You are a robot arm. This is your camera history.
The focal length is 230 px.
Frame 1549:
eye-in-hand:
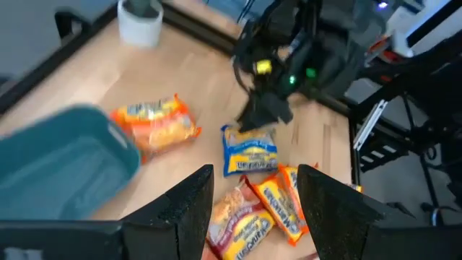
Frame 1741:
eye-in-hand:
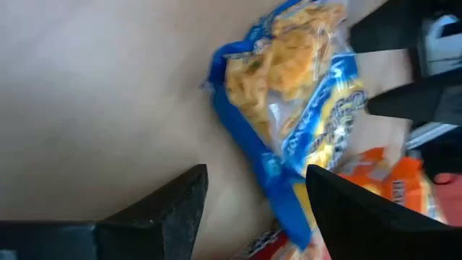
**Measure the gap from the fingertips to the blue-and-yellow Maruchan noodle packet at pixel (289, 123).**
Approximately 28 mm.

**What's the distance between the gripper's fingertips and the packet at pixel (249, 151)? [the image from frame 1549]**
Approximately 379 mm.

